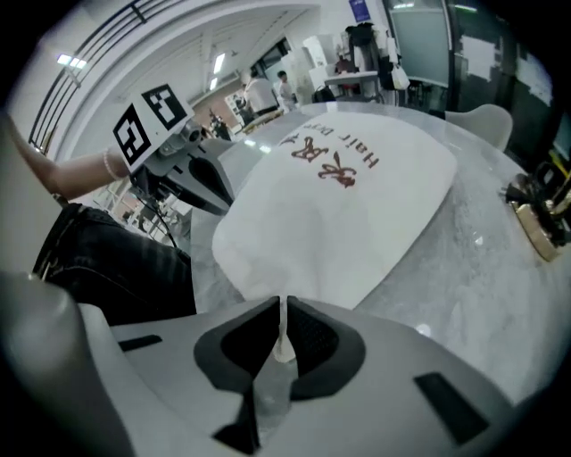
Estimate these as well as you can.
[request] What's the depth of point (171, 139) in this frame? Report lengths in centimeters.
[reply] Roughly 11.4 cm from the viewpoint.
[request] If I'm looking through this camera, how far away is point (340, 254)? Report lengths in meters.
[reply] About 0.115 m.
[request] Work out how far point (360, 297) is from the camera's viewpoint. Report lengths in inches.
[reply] Approximately 4.0 in.
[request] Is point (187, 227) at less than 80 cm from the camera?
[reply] Nope.
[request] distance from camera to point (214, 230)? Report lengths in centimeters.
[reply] The depth is 23.4 cm.
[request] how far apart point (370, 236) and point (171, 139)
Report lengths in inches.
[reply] 9.4 in
